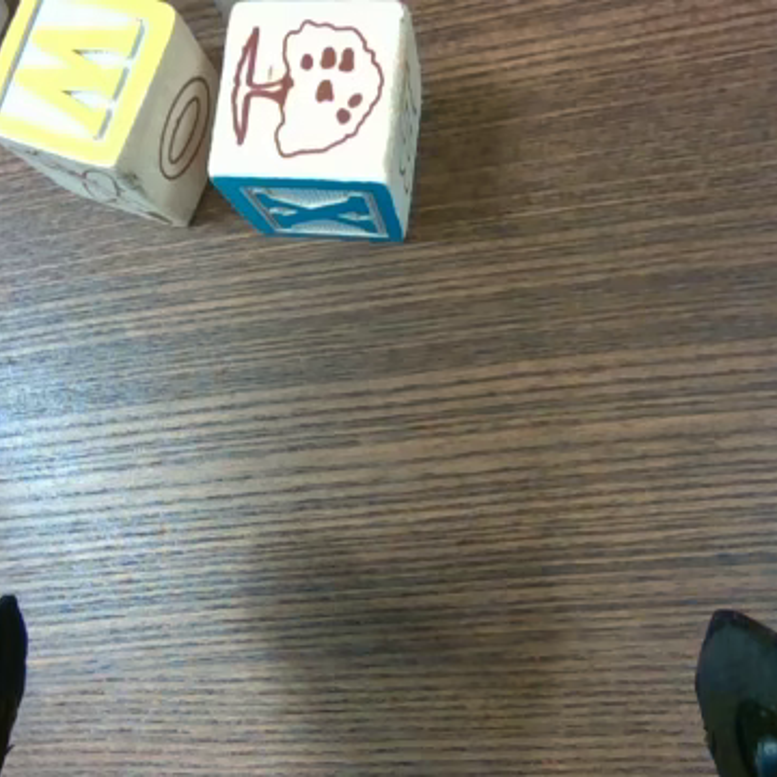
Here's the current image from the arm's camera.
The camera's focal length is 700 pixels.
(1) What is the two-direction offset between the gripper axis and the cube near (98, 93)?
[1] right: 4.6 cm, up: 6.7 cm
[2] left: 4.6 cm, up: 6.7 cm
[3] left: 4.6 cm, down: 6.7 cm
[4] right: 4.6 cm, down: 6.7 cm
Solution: 2
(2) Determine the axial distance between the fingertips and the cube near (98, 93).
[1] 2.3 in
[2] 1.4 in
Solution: 1
